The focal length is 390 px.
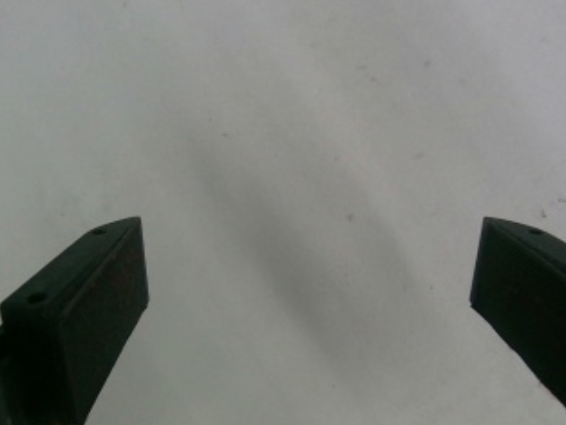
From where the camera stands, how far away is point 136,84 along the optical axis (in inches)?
6.20

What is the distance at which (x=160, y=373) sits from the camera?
16.7 centimetres

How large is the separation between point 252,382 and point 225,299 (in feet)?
0.123

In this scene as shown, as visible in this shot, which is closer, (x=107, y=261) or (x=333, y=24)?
(x=107, y=261)

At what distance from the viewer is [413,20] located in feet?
0.495

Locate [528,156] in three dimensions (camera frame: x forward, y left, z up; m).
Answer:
(0.153, -0.095, 0.022)

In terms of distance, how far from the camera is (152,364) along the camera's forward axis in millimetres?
167

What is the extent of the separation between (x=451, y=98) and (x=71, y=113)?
6.01 inches

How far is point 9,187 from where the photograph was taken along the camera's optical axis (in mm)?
164

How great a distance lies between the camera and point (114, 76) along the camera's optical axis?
0.517ft

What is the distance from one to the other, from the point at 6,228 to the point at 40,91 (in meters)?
0.061

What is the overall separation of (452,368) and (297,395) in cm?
6.4

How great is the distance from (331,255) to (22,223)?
132mm

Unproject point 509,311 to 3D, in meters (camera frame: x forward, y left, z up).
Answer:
(0.086, -0.049, -0.022)

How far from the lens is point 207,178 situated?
0.524 ft

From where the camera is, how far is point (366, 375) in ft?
0.533

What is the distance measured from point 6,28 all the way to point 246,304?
0.496ft

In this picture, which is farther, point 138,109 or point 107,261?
point 138,109

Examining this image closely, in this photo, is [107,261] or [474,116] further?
[474,116]

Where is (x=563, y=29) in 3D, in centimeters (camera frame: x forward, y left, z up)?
(14.9, -10.5, 6.8)

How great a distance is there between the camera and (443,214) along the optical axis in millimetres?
156
